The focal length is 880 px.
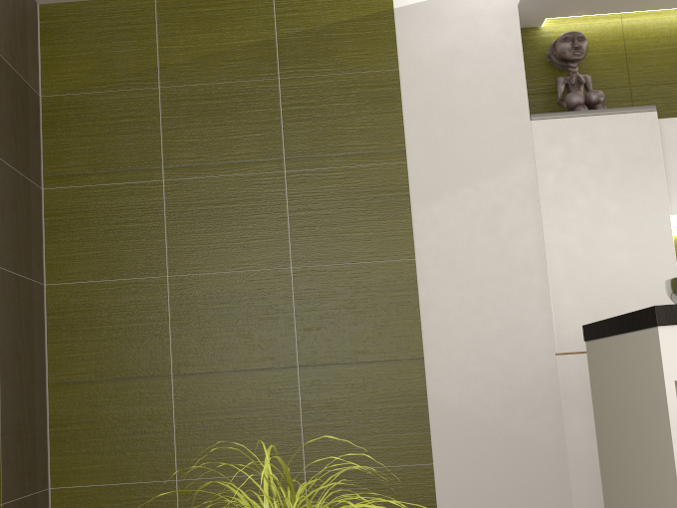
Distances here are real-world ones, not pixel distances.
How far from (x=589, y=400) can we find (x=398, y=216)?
108 centimetres

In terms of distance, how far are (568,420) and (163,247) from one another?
1.81 metres

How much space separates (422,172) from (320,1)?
2.91 ft

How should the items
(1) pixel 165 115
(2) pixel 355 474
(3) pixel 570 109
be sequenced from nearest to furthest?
(2) pixel 355 474, (1) pixel 165 115, (3) pixel 570 109

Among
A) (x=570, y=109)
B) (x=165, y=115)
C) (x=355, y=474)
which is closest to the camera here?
(x=355, y=474)

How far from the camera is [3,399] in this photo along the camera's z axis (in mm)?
3101

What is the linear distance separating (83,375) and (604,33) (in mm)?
2928

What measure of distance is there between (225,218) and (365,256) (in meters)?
0.61

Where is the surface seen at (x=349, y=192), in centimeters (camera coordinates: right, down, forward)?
(5, -26, 374)

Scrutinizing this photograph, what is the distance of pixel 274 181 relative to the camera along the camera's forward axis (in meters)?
3.75

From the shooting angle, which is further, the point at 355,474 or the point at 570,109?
the point at 570,109

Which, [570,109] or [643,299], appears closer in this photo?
[643,299]

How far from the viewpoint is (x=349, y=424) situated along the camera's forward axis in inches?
141

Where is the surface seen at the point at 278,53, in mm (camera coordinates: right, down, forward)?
(-263, -872, 3840)

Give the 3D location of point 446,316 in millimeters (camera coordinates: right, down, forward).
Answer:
(445, 257, 3669)

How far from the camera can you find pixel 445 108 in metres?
3.81

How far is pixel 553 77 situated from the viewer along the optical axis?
4328 mm

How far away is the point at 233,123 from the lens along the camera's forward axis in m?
3.79

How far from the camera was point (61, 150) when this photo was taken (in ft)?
12.3

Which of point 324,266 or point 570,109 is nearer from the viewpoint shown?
point 324,266

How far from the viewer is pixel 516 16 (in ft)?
12.7

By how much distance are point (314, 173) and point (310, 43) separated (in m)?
0.58

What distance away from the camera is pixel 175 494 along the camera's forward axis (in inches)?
139
